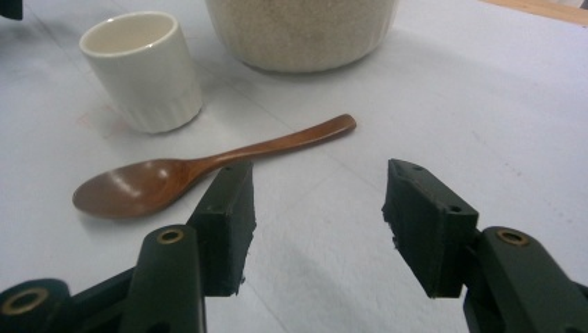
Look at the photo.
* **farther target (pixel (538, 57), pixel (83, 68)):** pixel (83, 68)
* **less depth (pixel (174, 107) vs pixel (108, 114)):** pixel (174, 107)
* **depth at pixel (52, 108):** 26.4 cm
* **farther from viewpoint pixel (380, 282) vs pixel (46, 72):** pixel (46, 72)
